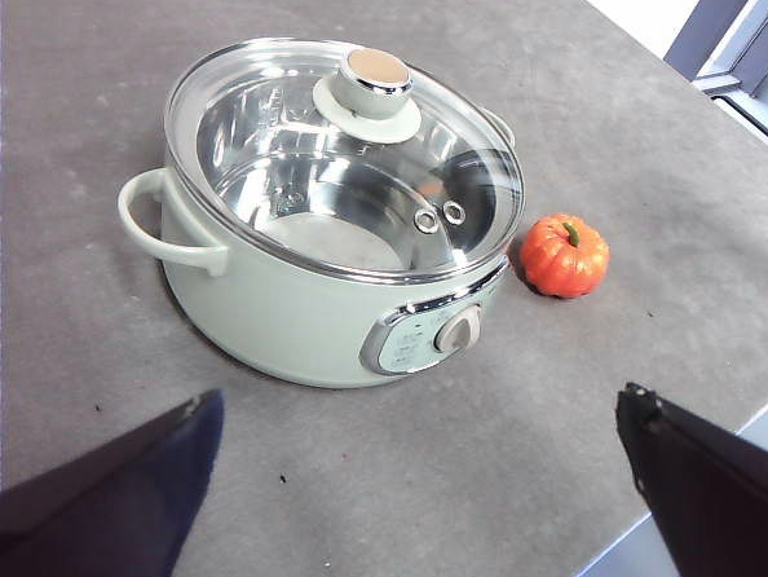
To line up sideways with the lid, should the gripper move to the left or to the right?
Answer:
left
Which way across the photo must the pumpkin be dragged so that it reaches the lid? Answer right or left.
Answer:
left
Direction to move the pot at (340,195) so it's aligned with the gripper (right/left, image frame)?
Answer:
right
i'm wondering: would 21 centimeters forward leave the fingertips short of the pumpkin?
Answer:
yes
